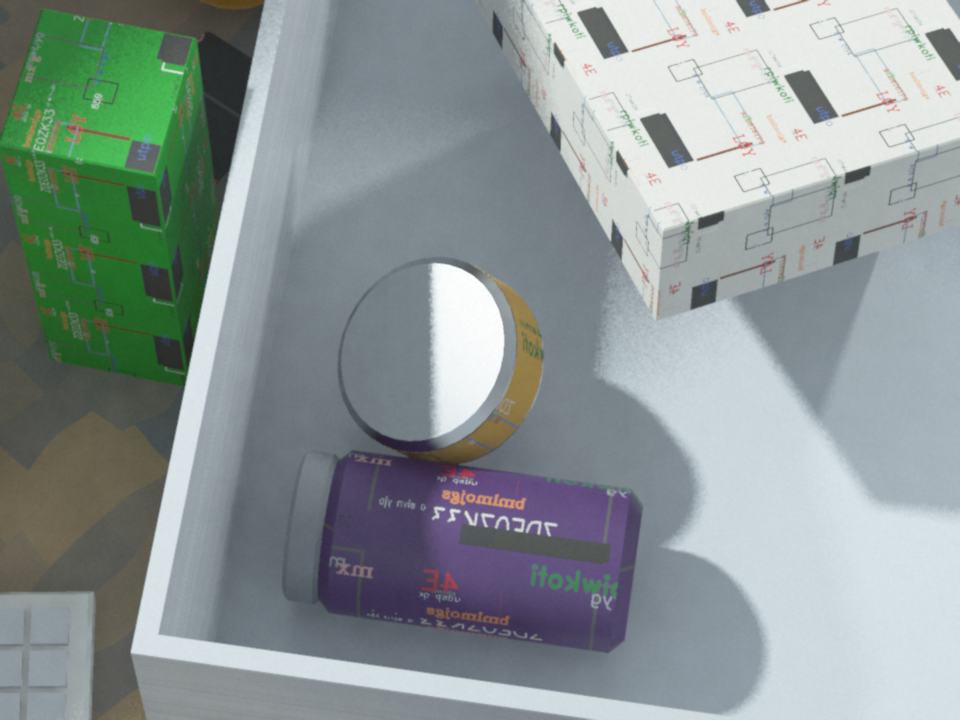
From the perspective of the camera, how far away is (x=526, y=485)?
4.595 feet

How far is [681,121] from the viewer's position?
1379 millimetres

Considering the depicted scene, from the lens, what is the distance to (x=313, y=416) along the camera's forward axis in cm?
148.2

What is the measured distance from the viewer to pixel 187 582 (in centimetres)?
132.3

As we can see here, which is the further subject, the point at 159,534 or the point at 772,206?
the point at 772,206

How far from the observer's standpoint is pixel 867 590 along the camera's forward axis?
1.449 meters

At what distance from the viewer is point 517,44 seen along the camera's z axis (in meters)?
1.457

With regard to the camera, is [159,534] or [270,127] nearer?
[159,534]

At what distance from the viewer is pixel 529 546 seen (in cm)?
138.2

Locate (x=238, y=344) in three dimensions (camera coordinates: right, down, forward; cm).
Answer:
(-9.9, -0.6, 137.9)

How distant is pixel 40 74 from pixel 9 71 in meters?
0.233

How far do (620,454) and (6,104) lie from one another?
33.3 centimetres

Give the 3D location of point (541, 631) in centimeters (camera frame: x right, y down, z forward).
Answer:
(2.6, 11.3, 139.6)

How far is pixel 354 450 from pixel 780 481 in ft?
0.632

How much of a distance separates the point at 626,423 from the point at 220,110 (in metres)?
0.244

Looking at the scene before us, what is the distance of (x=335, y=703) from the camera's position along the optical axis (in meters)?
1.273

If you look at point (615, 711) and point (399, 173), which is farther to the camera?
point (399, 173)

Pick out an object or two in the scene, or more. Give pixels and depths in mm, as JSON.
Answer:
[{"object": "jar", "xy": [463, 548], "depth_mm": 1383}]
